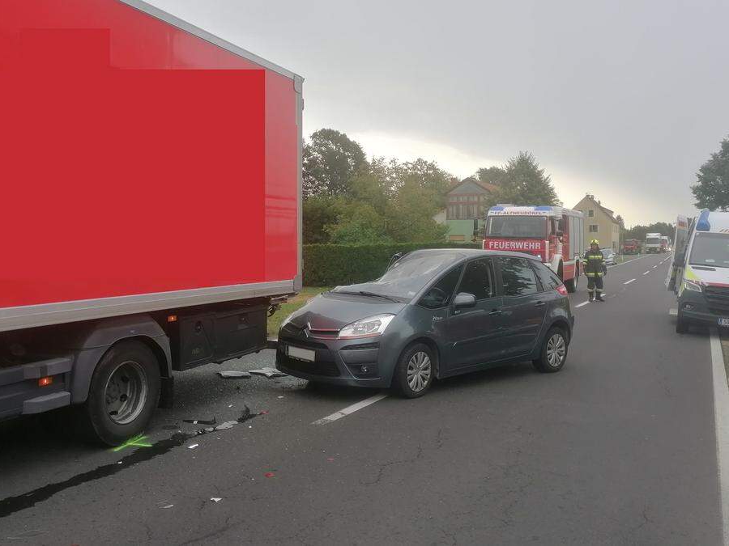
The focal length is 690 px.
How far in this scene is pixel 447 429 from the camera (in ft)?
20.3

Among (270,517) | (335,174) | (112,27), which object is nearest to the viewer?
(270,517)

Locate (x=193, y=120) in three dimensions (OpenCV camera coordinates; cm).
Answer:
(-149, -133, 600)

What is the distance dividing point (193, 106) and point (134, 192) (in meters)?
1.06

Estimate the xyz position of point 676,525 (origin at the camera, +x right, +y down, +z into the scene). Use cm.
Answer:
(189, 153, 415)

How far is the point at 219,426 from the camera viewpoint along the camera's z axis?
245 inches

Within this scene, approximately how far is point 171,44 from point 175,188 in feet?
3.89

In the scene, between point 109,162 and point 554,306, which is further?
point 554,306

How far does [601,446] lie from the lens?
576cm

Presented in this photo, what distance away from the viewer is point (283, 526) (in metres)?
4.01

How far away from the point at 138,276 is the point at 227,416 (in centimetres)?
185

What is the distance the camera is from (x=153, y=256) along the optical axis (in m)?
5.57

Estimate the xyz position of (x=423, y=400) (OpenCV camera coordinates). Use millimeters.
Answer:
(619, 1351, 7256)

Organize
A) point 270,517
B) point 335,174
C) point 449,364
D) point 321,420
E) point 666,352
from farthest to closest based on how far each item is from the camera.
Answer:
point 335,174 > point 666,352 > point 449,364 > point 321,420 > point 270,517

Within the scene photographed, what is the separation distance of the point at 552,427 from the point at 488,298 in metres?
2.19

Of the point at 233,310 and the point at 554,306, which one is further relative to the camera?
the point at 554,306

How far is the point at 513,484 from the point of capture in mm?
4822

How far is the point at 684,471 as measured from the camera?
5.17 m

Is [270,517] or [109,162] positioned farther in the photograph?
[109,162]

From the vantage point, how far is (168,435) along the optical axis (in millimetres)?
5918

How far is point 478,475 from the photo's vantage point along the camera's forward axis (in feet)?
16.4

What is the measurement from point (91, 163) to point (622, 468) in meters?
4.54

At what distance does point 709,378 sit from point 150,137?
756 centimetres
